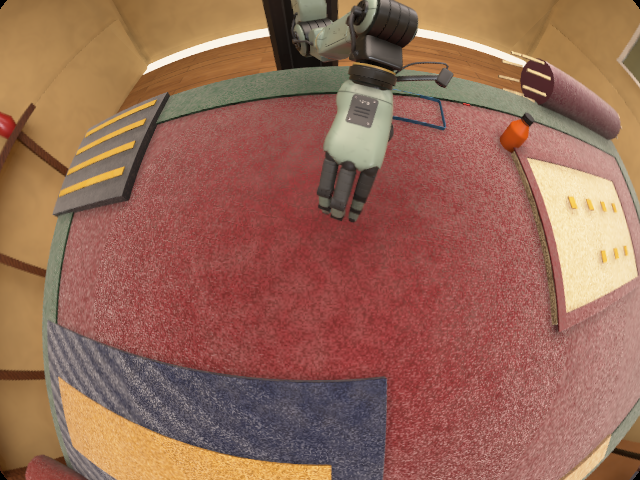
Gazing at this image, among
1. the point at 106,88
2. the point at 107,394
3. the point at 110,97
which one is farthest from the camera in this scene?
the point at 110,97

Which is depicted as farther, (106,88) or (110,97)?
(110,97)

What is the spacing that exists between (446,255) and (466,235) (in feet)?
0.234

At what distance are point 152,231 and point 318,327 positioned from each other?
0.448 metres

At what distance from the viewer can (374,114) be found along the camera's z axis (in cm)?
26.3

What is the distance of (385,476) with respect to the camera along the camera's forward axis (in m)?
0.292

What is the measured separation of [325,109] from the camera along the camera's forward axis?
563 millimetres

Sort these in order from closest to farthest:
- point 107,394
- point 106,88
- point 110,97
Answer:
1. point 107,394
2. point 106,88
3. point 110,97

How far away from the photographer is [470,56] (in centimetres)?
195.8

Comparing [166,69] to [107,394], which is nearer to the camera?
[107,394]

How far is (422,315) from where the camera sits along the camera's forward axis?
39.7 centimetres

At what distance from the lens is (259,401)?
349 mm

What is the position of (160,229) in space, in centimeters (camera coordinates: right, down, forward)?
(-38.1, -2.5, 48.0)

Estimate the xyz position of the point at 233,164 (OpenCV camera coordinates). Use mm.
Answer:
(-206, -179, 521)

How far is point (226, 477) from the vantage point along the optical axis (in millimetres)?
283

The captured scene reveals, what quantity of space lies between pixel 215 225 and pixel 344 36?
434mm

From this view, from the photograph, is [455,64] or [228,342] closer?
[228,342]

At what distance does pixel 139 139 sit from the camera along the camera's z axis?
55.0 cm

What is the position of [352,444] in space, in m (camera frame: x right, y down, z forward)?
(0.059, 0.369, 0.315)

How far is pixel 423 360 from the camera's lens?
0.370 m

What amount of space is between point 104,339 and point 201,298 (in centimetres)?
35.2

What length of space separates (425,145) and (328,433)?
654 millimetres

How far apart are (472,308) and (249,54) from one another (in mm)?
2945
